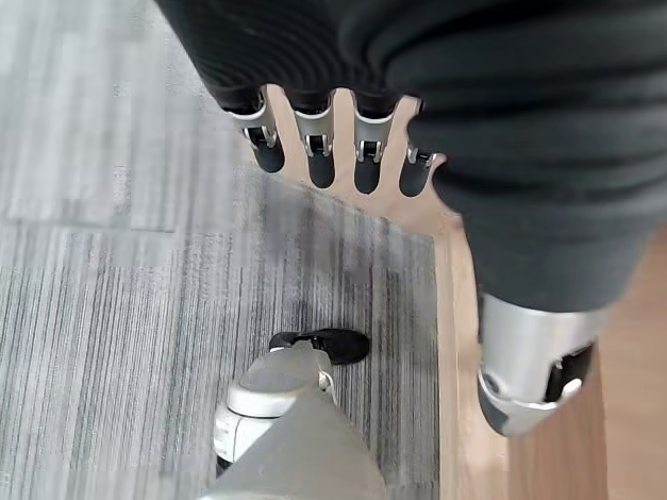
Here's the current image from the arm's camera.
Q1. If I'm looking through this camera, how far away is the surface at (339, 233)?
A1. Approximately 665 mm

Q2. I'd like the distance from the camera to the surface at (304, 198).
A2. Approximately 663 mm

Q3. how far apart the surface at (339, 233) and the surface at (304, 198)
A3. Approximately 97 mm

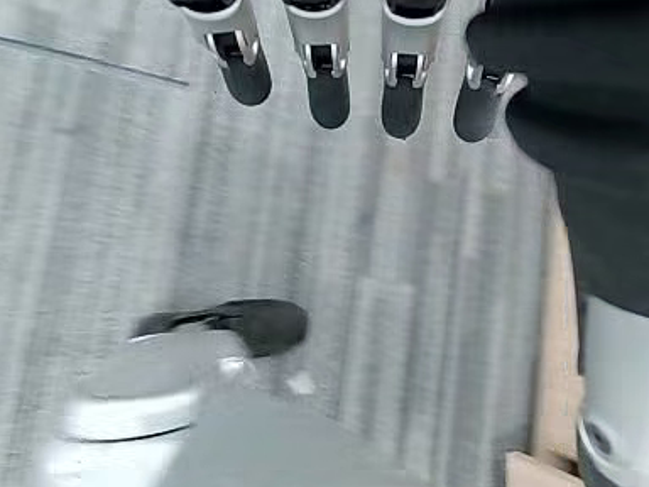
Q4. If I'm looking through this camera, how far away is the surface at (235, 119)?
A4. Approximately 632 mm

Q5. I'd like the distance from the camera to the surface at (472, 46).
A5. Approximately 70 mm

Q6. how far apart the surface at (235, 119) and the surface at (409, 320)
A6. Approximately 323 mm

